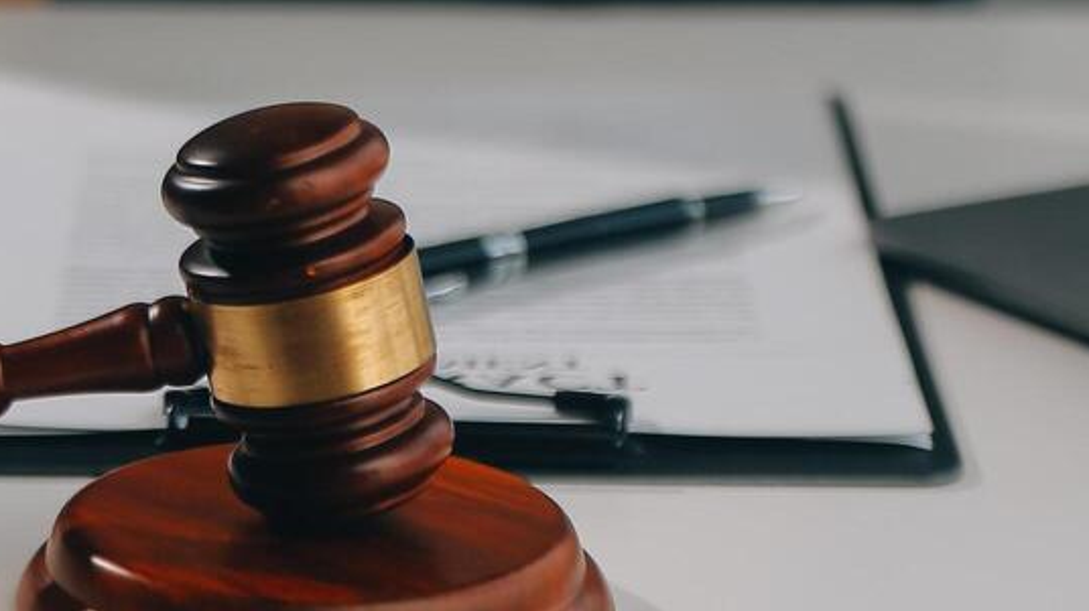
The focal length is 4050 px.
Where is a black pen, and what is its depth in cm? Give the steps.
Pixel: (578, 236)
Edge pixels: (421, 275), (787, 191)
Apparent size = √((787 - 421)² + (275 - 191)²) = 376 px
Physical size ≈ 8.2 cm
Distance from the camera = focal length · physical size / apparent size = 4050 · 8.2 / 376 = 88.3 cm
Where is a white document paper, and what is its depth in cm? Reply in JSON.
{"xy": [472, 173], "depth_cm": 95.7}
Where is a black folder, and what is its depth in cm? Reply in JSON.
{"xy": [474, 435], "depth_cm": 80.3}
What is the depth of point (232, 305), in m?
0.726
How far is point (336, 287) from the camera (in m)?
0.720
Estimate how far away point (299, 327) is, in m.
0.722
